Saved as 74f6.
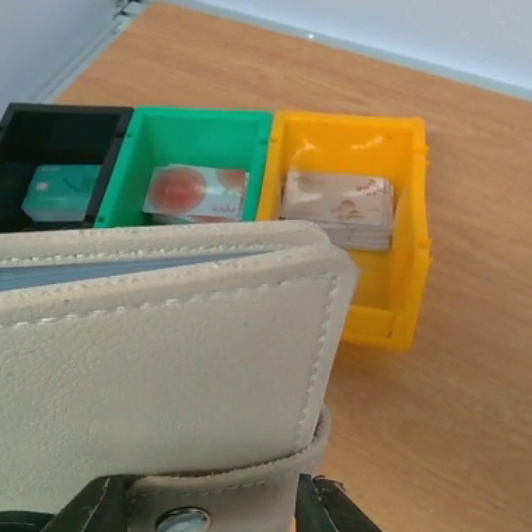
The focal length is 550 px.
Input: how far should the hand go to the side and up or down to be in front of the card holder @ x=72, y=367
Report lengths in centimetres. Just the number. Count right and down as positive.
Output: -1.9, -3.2
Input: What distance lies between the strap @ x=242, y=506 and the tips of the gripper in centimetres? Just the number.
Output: 1.2
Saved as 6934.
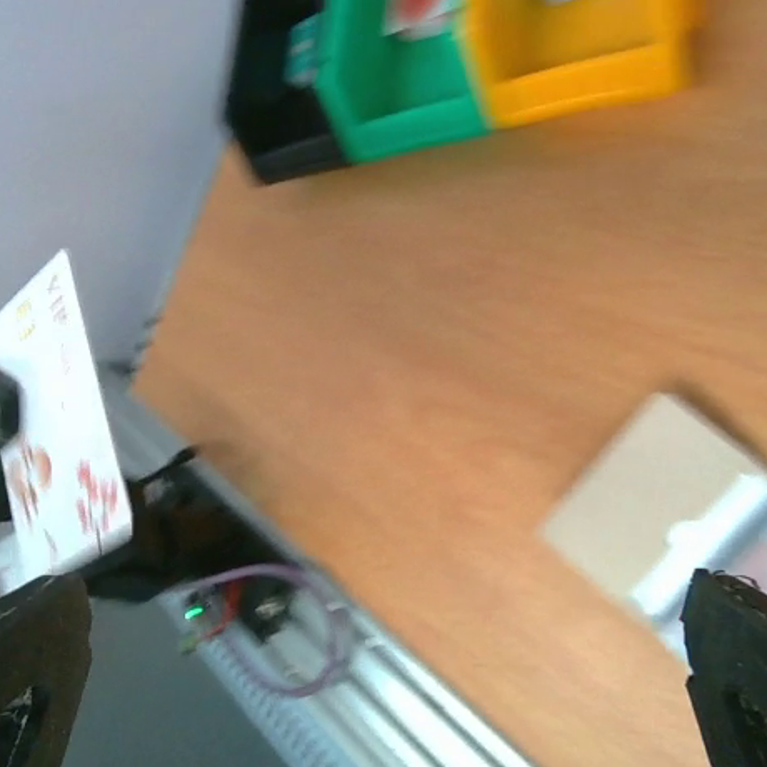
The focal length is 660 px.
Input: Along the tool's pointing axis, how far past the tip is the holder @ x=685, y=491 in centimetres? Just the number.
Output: 20.9
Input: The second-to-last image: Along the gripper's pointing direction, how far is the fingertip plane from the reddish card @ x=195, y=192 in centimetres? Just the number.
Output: 41.6
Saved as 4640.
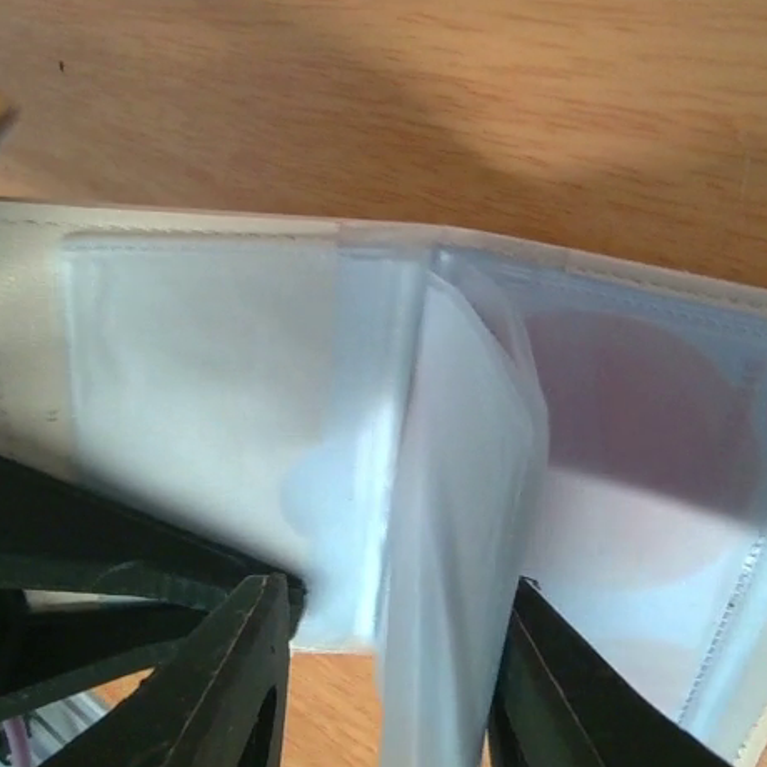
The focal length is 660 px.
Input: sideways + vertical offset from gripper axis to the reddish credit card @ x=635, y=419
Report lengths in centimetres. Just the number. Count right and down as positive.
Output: +4.5, -1.4
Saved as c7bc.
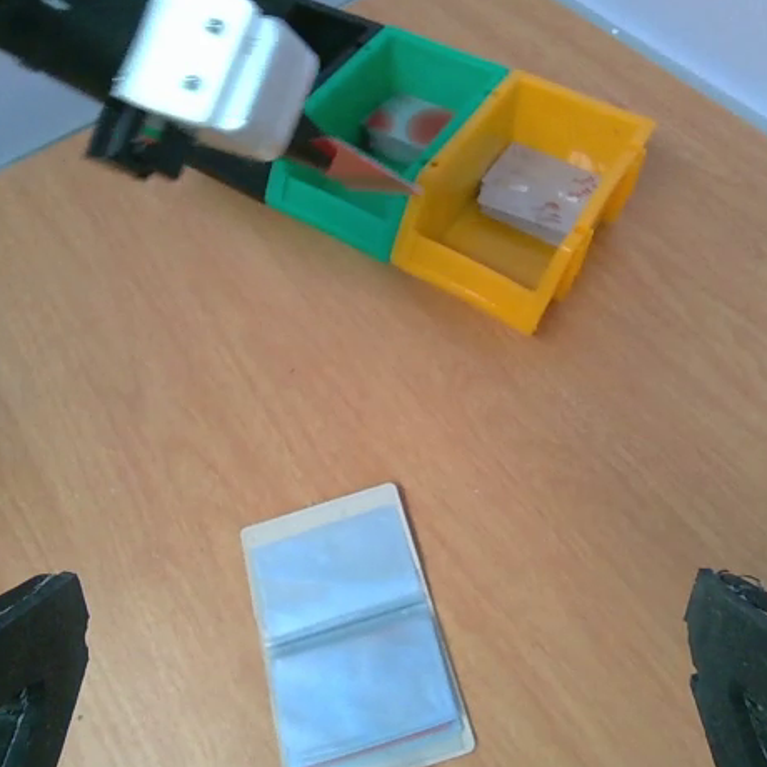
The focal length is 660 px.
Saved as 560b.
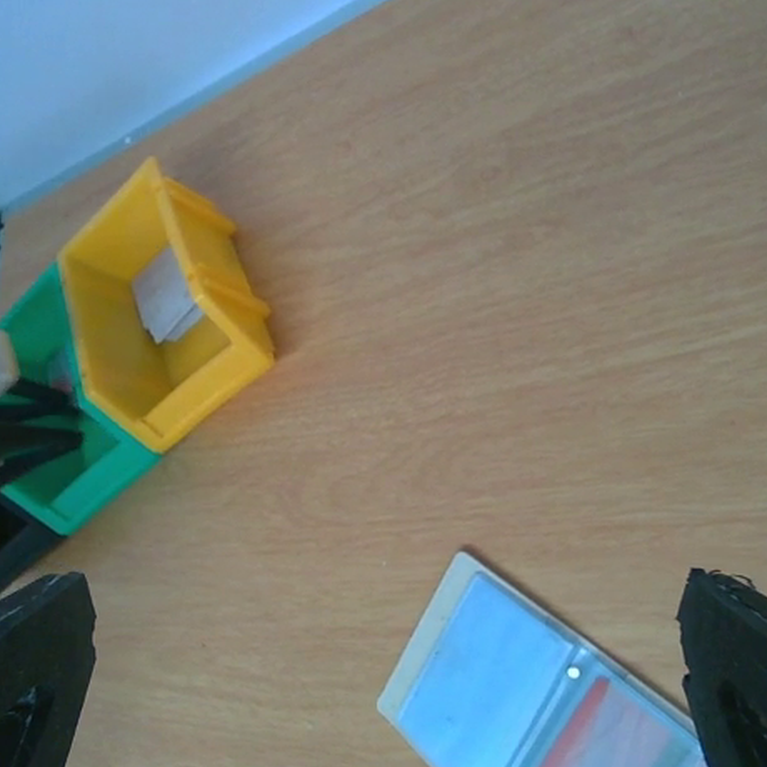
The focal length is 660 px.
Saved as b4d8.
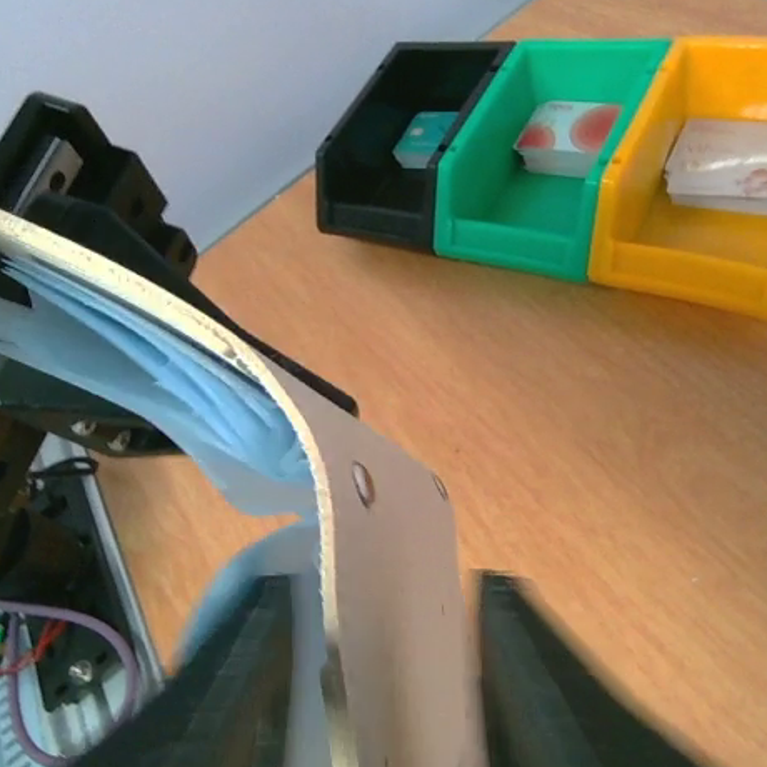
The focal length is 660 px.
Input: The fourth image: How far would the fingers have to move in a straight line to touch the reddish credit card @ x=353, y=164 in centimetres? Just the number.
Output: 26.9
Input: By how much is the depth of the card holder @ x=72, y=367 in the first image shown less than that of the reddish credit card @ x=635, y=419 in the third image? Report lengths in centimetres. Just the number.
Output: 4.3
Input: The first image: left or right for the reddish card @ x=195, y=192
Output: left
